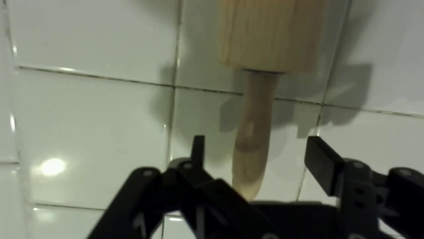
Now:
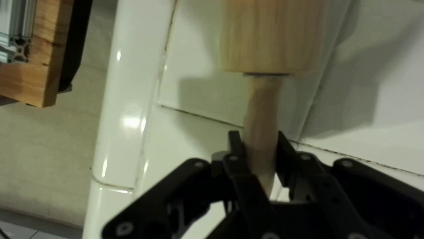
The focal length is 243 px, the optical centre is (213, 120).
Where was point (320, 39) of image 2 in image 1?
moved
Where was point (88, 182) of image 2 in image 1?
hidden
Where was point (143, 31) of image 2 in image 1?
out of view
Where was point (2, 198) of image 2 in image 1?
out of view
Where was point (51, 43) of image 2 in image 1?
out of view
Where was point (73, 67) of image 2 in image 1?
out of view
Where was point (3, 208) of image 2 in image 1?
out of view
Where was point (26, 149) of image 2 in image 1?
out of view
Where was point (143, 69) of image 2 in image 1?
out of view
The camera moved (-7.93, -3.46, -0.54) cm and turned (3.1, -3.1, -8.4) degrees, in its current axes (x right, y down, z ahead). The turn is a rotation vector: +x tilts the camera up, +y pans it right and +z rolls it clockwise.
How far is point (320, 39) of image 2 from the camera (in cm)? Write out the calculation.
Match in image 1: it moved, so can't triangulate
Depth by eye: about 11.8 cm
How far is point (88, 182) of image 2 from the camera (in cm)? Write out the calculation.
Match in image 1: hidden, so can't triangulate
Depth by eye: about 118.9 cm
